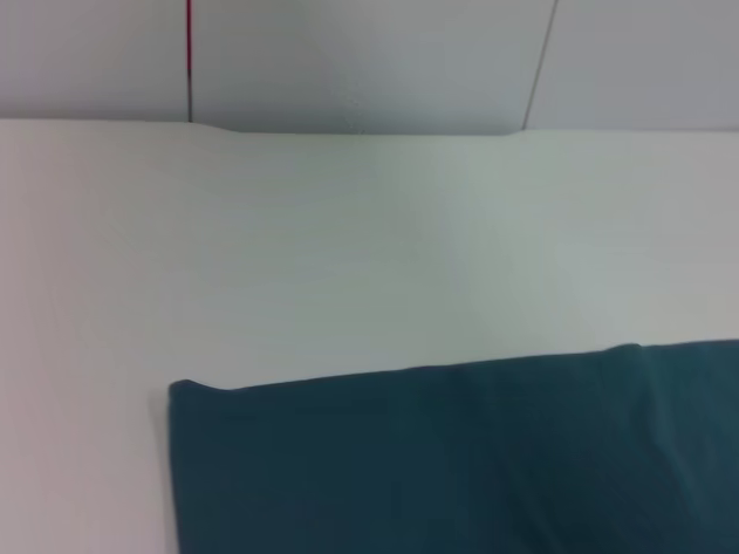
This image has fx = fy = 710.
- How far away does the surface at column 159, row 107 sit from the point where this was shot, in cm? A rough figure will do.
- 73 cm
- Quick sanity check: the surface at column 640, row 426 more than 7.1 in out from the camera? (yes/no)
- yes
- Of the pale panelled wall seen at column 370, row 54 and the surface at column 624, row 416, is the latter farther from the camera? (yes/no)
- no
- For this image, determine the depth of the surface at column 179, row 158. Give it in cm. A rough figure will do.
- 67 cm
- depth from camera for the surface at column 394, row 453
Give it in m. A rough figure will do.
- 0.39 m
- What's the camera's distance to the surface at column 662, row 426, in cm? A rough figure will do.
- 44 cm
